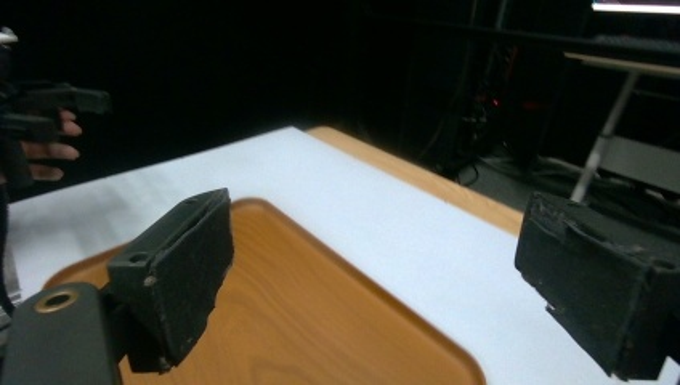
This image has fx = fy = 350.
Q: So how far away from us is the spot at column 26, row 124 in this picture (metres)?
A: 0.317 m
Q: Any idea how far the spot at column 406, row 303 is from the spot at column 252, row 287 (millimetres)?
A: 165 mm
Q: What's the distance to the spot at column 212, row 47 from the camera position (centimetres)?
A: 101.0 cm
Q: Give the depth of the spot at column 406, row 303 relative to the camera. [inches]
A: 14.4 in
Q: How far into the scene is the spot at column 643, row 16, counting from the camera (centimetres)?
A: 149.6 cm
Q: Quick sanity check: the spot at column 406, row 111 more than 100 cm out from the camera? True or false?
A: True
